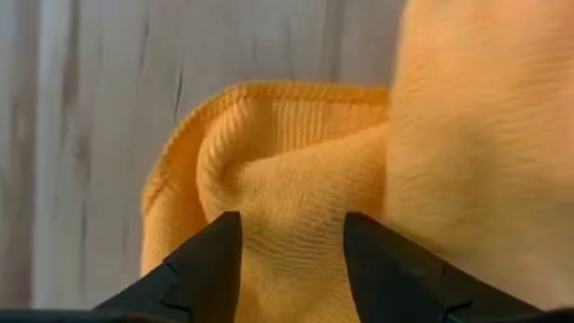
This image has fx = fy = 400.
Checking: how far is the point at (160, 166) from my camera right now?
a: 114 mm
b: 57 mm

a

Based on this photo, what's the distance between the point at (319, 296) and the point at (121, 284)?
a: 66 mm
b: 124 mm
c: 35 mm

a

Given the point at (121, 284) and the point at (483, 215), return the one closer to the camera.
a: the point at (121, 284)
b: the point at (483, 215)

b

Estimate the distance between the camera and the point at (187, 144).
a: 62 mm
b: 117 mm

b

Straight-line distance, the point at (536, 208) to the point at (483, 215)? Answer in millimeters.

11 mm.

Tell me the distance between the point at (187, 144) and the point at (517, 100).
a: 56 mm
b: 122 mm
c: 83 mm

c

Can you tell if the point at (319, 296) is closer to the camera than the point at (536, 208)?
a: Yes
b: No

b

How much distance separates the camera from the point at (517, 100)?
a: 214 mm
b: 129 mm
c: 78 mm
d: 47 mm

c

